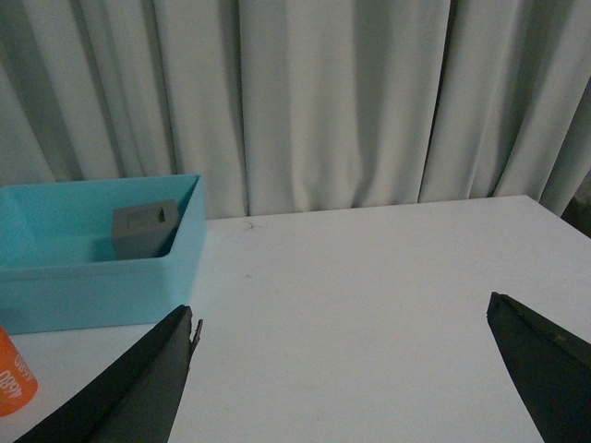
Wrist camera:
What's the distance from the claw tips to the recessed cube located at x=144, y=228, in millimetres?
Roughly 449 millimetres.
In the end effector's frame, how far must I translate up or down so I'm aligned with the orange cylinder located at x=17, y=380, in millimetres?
Shift 243 millimetres down.
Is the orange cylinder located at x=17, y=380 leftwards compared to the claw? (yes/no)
Yes.
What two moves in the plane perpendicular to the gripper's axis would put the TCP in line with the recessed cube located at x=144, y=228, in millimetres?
Shift 214 millimetres left and 182 millimetres down.
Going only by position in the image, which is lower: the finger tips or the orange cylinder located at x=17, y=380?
In the image, the orange cylinder located at x=17, y=380 appears lower than the finger tips.
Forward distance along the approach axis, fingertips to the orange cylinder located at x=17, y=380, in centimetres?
That'd be 15.8 centimetres.
